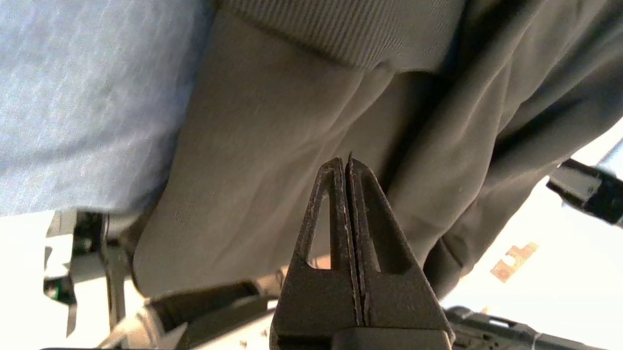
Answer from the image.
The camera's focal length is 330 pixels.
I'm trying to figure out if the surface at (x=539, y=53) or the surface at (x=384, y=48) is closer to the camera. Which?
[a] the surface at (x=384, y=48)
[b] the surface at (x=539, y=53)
a
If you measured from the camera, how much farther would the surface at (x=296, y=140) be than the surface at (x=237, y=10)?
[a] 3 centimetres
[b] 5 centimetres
a
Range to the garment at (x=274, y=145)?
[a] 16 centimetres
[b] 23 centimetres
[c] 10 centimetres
a
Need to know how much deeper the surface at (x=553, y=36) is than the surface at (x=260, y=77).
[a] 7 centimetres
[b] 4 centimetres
a
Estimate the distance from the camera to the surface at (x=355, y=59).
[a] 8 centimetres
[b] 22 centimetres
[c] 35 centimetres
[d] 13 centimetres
d
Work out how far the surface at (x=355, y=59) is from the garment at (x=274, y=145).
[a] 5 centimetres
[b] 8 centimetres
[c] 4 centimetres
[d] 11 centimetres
a
